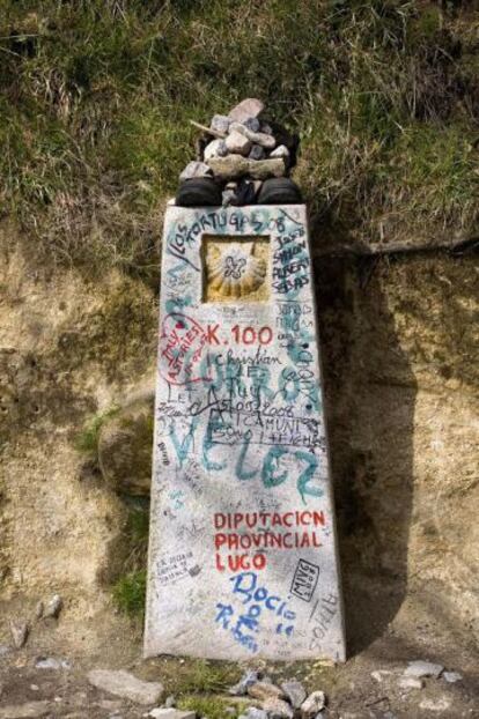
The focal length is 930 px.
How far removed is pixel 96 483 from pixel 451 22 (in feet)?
13.5

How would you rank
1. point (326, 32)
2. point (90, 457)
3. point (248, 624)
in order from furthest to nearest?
point (326, 32), point (90, 457), point (248, 624)

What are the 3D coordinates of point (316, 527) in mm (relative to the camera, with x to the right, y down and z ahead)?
(393, 861, 4770)

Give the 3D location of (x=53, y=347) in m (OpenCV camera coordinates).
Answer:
(-1.15, -0.08, 5.79)

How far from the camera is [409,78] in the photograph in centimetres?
629

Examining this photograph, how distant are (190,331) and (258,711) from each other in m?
1.95

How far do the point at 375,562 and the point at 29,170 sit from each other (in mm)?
3329

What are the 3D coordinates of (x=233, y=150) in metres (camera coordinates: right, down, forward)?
(-0.04, -1.18, 5.27)

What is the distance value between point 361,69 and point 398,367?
7.17 feet

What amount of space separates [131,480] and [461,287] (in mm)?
2239

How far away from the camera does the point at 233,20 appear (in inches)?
270

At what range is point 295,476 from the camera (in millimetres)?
4812

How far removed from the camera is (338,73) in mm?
6410

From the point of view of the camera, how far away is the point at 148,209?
600 cm

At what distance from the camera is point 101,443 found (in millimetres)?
5344

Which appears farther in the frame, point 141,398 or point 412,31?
point 412,31

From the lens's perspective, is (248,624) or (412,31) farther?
(412,31)

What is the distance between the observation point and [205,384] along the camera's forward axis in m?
4.96

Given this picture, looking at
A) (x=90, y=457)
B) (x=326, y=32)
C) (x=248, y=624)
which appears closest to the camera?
(x=248, y=624)

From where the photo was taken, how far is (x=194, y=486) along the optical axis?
4863 mm

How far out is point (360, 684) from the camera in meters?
4.50

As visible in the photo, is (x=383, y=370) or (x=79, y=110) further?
(x=79, y=110)

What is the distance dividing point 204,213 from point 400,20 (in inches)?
99.3
